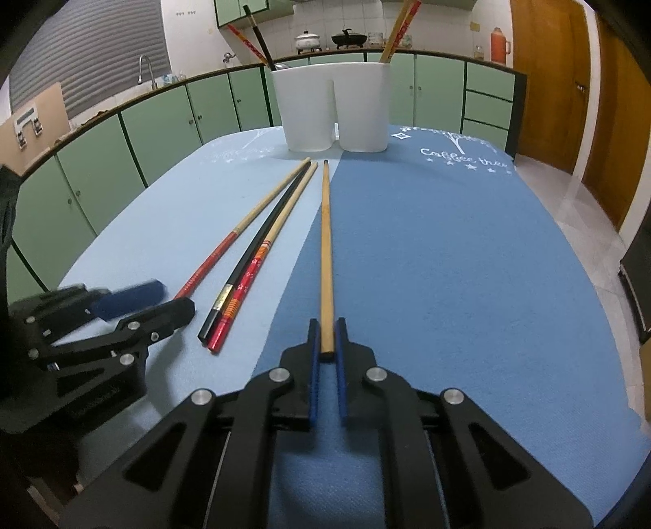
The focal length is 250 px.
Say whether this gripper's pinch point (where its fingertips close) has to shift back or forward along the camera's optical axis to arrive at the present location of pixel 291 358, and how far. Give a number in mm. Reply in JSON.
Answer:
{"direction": "back", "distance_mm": 38}

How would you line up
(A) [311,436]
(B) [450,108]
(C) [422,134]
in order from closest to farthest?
(A) [311,436] < (C) [422,134] < (B) [450,108]

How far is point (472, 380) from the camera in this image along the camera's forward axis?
9.7 cm

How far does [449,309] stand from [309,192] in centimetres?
16.4

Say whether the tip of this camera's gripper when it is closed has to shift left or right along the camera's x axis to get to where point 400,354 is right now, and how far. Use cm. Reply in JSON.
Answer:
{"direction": "right", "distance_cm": 3.5}

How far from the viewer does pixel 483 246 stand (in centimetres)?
16.0

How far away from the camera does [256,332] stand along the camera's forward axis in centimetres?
13.0

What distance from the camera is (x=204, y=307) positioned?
0.475ft

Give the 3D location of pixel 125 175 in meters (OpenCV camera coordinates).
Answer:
(-1.126, -0.510, 0.984)

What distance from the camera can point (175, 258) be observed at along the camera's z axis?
0.601 ft

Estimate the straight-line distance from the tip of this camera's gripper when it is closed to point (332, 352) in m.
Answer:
0.02

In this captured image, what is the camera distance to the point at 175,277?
6.59 inches

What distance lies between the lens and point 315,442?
0.286 ft

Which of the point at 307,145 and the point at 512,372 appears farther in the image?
the point at 307,145

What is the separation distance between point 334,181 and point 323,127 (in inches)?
4.33

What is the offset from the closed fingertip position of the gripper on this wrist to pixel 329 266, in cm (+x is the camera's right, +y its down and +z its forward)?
(0.1, -3.7, 2.6)

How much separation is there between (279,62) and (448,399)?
7.694ft

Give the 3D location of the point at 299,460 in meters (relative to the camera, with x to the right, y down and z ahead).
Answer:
(-0.012, 0.082, 0.081)

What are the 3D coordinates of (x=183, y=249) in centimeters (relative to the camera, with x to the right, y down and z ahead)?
(-12.4, -1.5, 19.1)

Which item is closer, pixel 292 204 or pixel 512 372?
pixel 512 372

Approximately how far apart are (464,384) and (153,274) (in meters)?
0.23

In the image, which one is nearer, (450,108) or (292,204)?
(292,204)

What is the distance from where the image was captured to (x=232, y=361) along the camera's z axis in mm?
117

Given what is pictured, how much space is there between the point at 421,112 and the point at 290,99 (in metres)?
1.71

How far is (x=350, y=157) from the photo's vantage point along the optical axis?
288mm

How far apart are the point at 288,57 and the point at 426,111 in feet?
3.93

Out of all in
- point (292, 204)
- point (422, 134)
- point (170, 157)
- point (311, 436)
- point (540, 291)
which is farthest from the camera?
point (170, 157)
